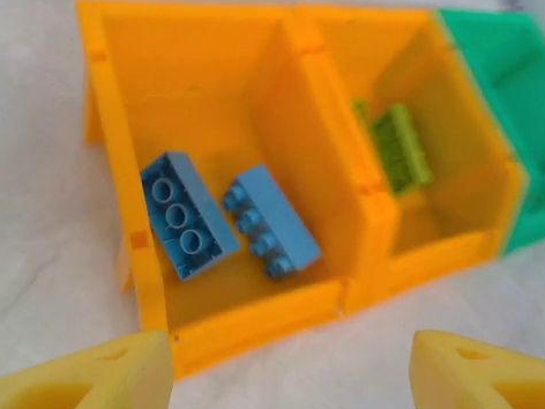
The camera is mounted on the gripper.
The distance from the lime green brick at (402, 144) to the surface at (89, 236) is 0.22m.
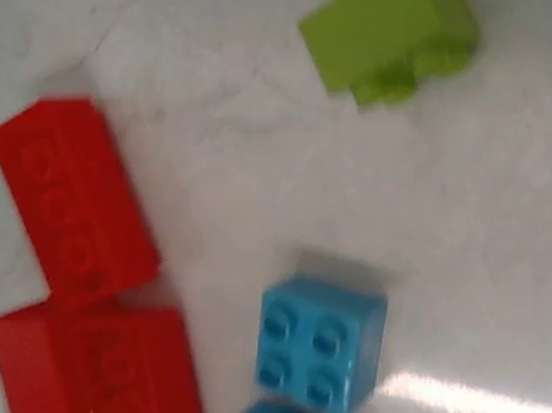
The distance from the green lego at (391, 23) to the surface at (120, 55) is 0.11m.
